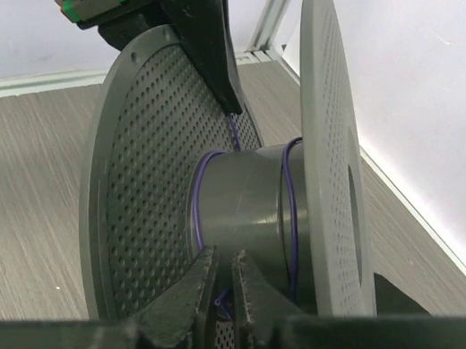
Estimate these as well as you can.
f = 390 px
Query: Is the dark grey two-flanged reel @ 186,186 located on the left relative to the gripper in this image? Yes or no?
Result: Yes.
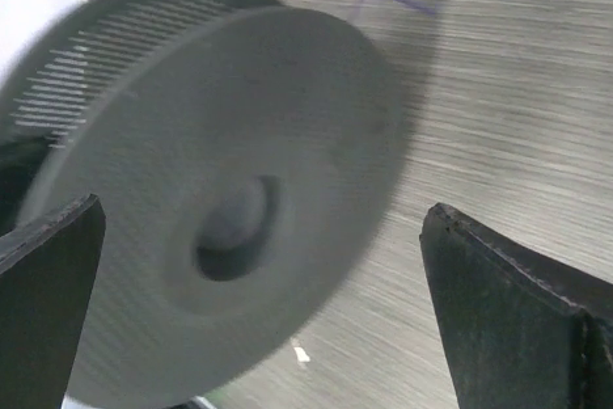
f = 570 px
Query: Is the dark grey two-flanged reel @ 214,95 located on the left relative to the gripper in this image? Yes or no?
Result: Yes.
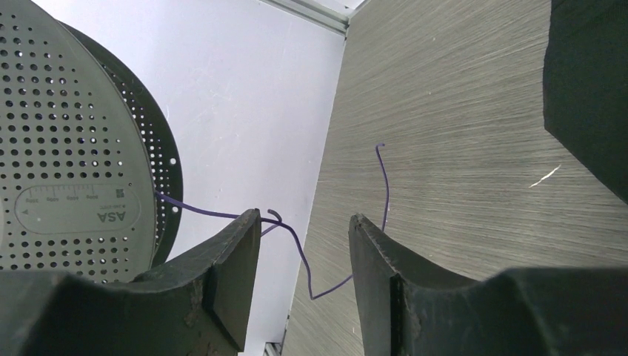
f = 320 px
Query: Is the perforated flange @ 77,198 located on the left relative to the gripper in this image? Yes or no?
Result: Yes.
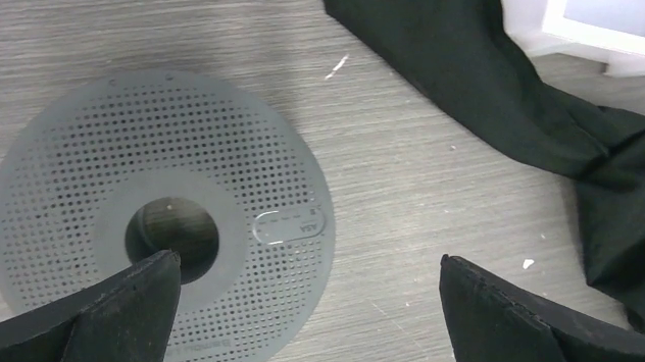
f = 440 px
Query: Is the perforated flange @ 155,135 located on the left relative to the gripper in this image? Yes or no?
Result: Yes.
